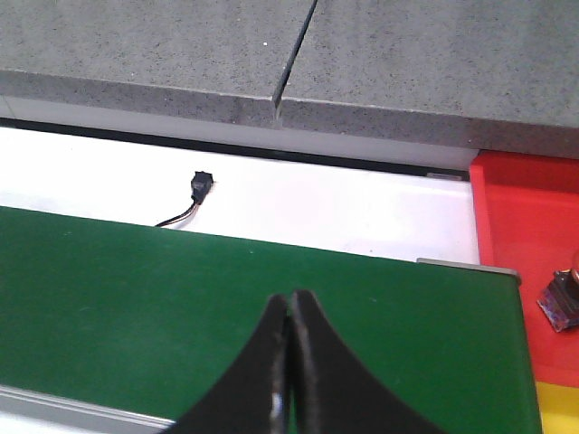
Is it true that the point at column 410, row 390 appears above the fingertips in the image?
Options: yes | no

no

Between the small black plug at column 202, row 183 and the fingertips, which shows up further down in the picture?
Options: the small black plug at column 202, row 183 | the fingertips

the fingertips

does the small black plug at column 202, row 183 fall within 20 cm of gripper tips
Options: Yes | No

No

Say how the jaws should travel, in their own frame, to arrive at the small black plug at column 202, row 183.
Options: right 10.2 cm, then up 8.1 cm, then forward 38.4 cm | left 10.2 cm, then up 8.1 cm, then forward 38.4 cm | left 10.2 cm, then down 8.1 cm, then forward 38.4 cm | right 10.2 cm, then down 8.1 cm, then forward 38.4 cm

left 10.2 cm, then down 8.1 cm, then forward 38.4 cm

